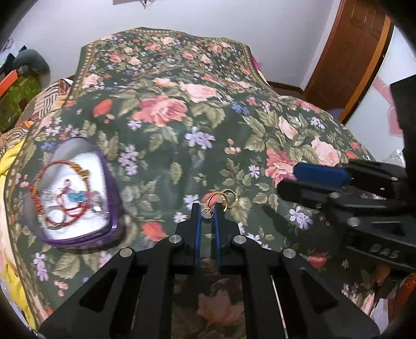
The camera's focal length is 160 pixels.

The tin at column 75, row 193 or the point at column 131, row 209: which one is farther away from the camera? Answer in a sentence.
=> Comparing the tin at column 75, row 193 with the point at column 131, row 209, the object at greater depth is the point at column 131, row 209.
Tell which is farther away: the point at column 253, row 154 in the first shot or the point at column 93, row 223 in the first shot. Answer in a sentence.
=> Comparing the point at column 253, row 154 in the first shot with the point at column 93, row 223 in the first shot, the object at greater depth is the point at column 253, row 154 in the first shot.
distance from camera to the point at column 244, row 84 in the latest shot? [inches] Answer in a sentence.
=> From the lens, the point at column 244, row 84 in the latest shot is about 19.6 inches away.
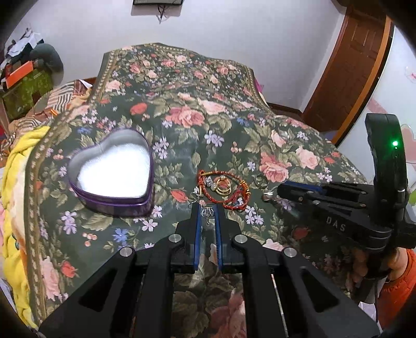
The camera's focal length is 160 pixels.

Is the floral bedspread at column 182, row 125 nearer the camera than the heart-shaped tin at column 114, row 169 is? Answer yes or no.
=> no
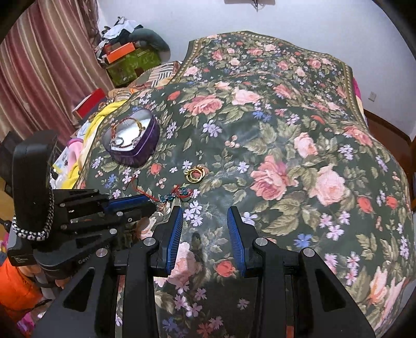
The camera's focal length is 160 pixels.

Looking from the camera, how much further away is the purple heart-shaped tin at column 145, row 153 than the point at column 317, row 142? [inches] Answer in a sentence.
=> Seen from the camera, the purple heart-shaped tin at column 145, row 153 lies further off than the point at column 317, row 142 by about 2.2 inches.
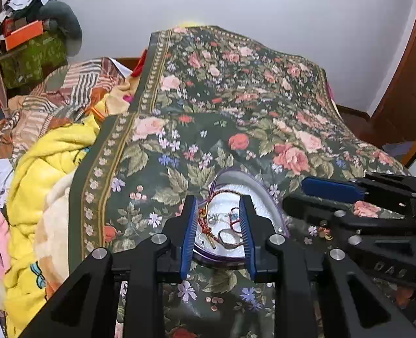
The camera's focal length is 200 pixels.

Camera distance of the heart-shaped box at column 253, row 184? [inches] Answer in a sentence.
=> From where the picture was taken, the heart-shaped box at column 253, row 184 is about 8.2 inches away.
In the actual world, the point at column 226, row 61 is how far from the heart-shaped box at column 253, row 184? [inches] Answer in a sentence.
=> The real-world distance between the point at column 226, row 61 and the heart-shaped box at column 253, row 184 is approximately 21.2 inches.
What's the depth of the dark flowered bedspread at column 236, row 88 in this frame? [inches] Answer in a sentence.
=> Along the camera's viewing axis, the dark flowered bedspread at column 236, row 88 is 20.5 inches out.
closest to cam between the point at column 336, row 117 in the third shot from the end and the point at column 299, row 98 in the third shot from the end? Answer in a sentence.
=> Of the point at column 336, row 117 in the third shot from the end and the point at column 299, row 98 in the third shot from the end, the one in front from the camera's view is the point at column 336, row 117 in the third shot from the end.
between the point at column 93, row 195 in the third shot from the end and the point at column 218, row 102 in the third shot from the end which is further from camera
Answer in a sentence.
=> Of the two, the point at column 93, row 195 in the third shot from the end and the point at column 218, row 102 in the third shot from the end, the farther is the point at column 218, row 102 in the third shot from the end.
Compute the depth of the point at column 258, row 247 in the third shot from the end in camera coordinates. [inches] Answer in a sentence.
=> The camera is separated from the point at column 258, row 247 in the third shot from the end by 2.8 inches.
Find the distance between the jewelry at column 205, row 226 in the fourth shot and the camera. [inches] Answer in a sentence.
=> The jewelry at column 205, row 226 in the fourth shot appears at a camera distance of 6.8 inches.
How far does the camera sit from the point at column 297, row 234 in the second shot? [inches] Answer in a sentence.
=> The depth of the point at column 297, row 234 in the second shot is 6.4 inches.
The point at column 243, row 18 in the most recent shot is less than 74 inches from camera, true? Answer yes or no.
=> yes
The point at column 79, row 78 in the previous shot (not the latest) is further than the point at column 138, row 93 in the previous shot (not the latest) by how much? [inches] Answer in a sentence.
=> The difference in camera distance, the point at column 79, row 78 in the previous shot (not the latest) minus the point at column 138, row 93 in the previous shot (not the latest), is 27.6 inches.
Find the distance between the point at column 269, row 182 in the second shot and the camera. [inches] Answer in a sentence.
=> The depth of the point at column 269, row 182 in the second shot is 8.6 inches.
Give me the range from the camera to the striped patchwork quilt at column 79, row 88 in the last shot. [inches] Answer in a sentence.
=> Measured from the camera, the striped patchwork quilt at column 79, row 88 in the last shot is 25.6 inches away.
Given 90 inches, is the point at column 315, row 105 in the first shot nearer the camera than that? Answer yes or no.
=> yes
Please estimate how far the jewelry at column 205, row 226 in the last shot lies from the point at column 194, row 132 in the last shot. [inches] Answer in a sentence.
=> The real-world distance between the jewelry at column 205, row 226 in the last shot and the point at column 194, row 132 in the last shot is approximately 5.7 inches.
